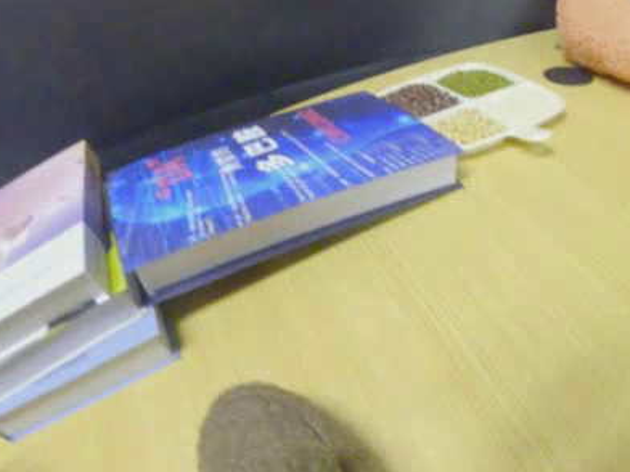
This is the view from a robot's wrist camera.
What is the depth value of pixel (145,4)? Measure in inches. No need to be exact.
24

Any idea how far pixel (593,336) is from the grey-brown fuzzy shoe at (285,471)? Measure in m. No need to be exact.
0.21

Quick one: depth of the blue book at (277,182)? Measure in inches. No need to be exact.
16

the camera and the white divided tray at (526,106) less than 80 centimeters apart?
yes

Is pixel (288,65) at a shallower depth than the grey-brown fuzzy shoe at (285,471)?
no

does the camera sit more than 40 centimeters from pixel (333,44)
yes

